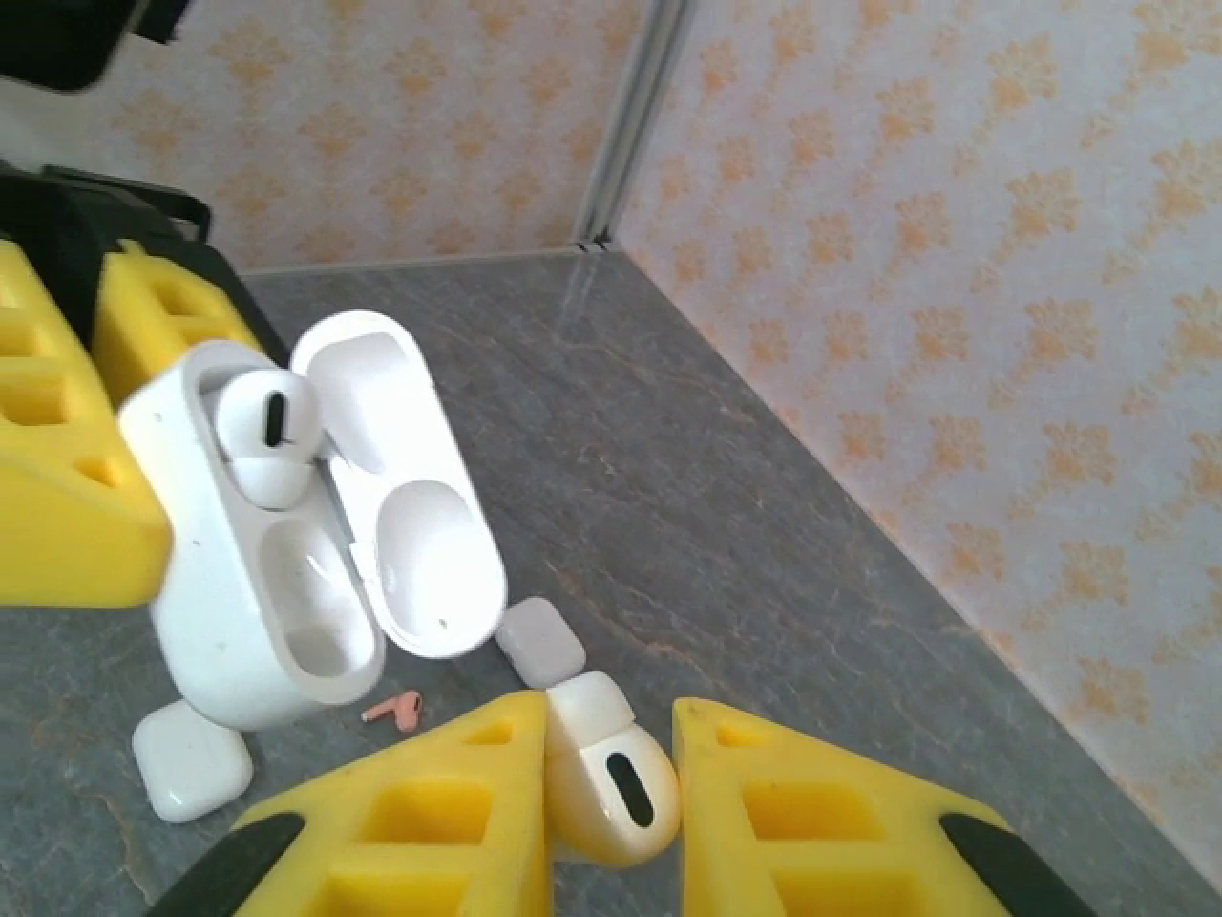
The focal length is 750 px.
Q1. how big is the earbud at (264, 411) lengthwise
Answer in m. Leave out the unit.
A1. 0.021

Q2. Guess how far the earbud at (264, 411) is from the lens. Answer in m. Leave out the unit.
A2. 0.111

